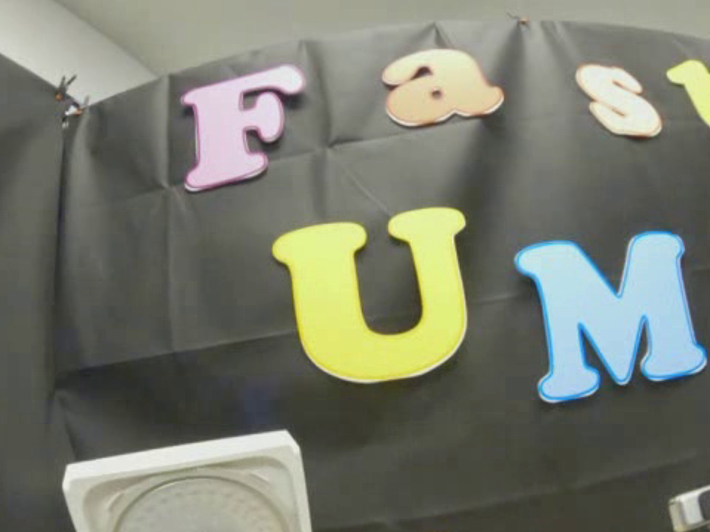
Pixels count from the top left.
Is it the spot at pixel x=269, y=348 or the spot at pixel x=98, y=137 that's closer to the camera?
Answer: The spot at pixel x=269, y=348
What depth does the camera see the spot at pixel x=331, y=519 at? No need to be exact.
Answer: 728 millimeters
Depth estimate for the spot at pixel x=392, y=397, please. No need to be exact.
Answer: 791 millimeters
